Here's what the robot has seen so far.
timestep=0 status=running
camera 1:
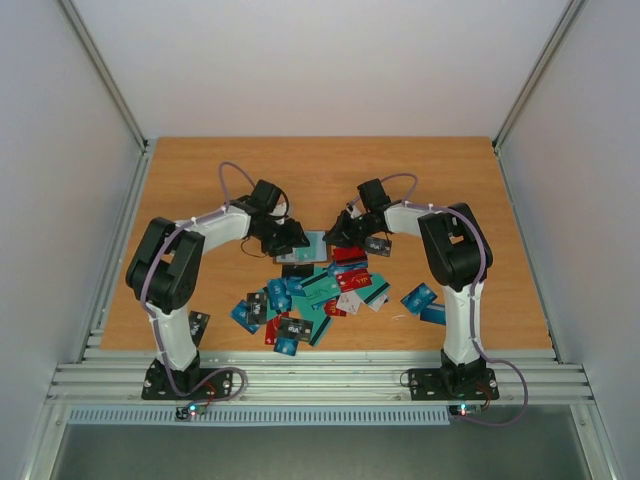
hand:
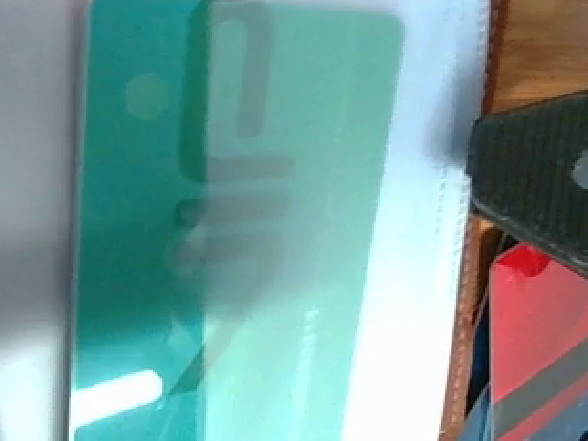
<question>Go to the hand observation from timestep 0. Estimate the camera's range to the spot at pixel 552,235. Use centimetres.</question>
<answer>12.2 cm</answer>
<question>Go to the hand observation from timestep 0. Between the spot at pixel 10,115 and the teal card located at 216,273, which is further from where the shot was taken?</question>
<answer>the teal card located at 216,273</answer>
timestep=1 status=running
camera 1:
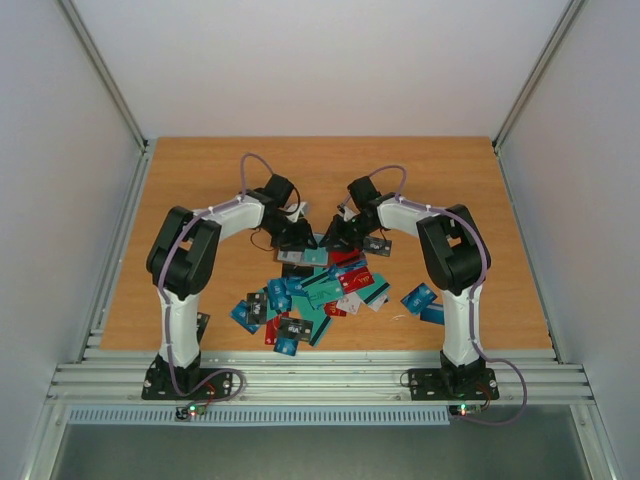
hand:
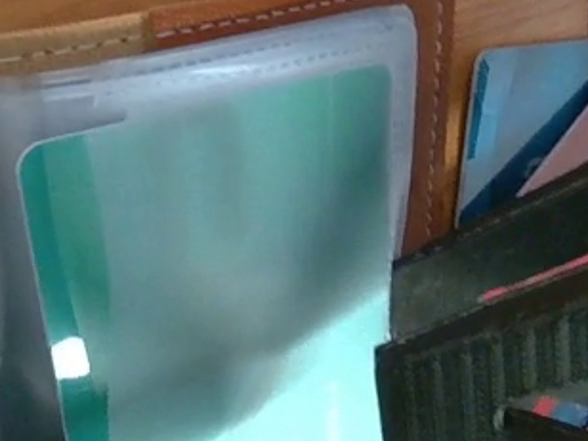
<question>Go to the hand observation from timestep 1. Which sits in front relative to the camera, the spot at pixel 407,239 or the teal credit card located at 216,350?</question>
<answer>the teal credit card located at 216,350</answer>
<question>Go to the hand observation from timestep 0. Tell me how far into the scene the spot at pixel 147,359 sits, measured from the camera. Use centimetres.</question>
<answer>10.5 cm</answer>
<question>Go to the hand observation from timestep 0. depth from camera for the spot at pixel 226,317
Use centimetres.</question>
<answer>11.1 cm</answer>
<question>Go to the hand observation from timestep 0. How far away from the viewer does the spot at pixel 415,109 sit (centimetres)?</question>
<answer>12.7 cm</answer>
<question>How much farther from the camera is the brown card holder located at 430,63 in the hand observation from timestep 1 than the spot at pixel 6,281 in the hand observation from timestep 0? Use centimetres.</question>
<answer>3.1 cm</answer>
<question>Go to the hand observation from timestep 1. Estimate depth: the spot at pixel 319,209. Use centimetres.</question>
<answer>11.1 cm</answer>
